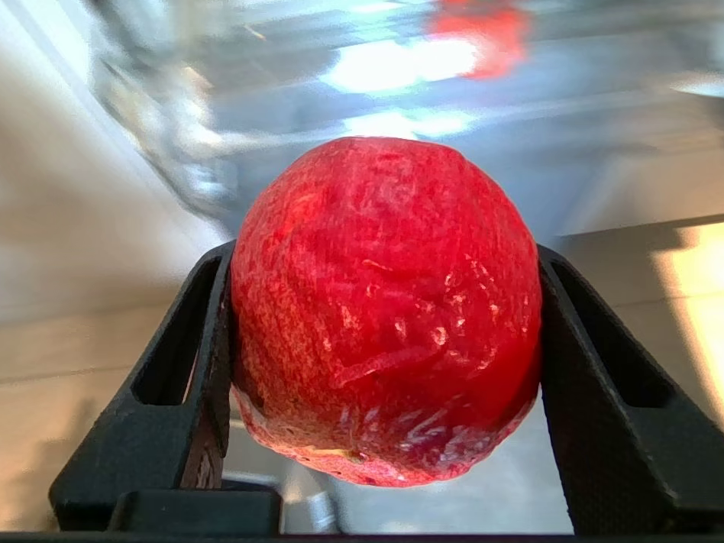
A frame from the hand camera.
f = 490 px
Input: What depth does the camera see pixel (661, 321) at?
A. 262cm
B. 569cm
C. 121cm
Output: C.
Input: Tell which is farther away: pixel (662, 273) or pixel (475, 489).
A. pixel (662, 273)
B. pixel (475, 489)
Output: A.
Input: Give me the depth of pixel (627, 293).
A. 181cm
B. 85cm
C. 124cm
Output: C.
